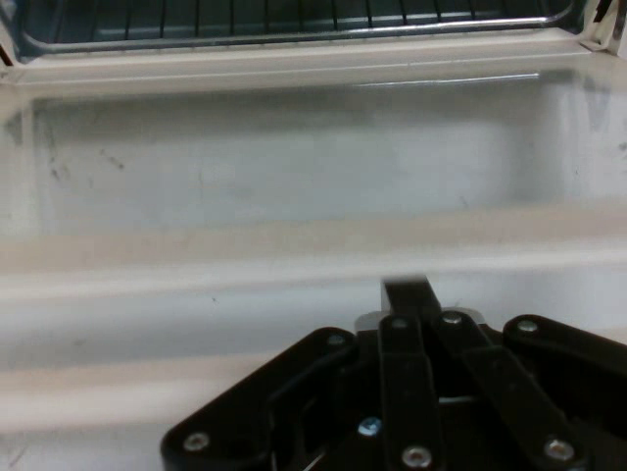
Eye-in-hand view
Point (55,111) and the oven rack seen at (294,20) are 0.193m apart.
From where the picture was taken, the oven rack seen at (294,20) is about 0.464m away.
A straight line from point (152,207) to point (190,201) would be 0.026m long.
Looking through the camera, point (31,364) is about 0.339m away.
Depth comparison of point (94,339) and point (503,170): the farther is point (503,170).
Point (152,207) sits 0.400m from the camera.
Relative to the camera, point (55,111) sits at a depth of 0.443m.
